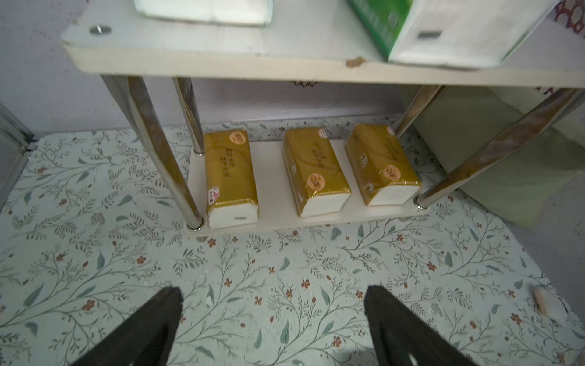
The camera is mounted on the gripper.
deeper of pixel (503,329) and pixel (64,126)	Pixel (64,126).
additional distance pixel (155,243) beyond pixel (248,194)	8.2cm.
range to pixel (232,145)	35.4cm.
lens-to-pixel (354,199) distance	41.8cm.
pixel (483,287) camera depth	42.2cm.
